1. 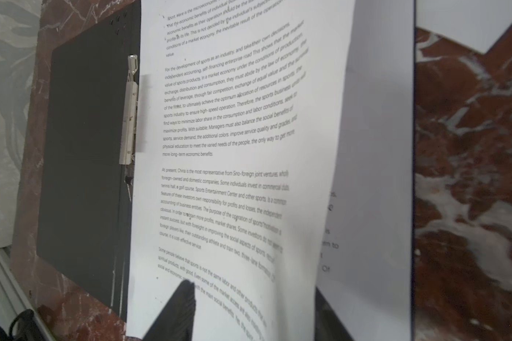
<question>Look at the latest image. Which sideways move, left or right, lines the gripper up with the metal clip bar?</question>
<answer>Left.</answer>
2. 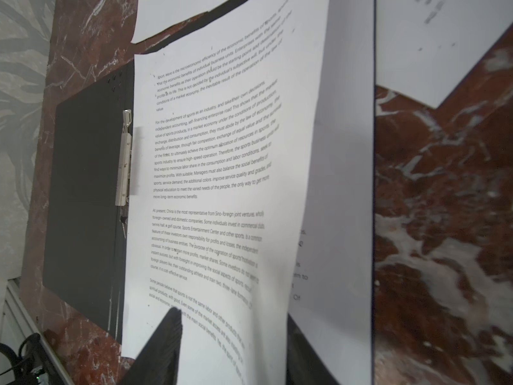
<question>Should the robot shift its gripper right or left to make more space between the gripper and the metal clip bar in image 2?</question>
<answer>Right.</answer>
